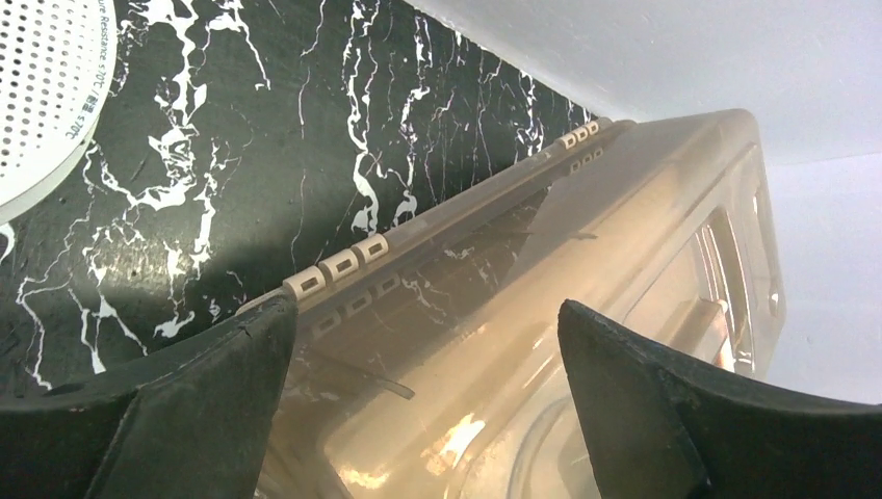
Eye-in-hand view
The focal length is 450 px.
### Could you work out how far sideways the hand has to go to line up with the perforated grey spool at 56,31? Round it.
Close to 6 inches to the left.

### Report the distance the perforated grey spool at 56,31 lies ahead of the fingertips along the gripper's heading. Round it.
Roughly 4 inches ahead of the tips.

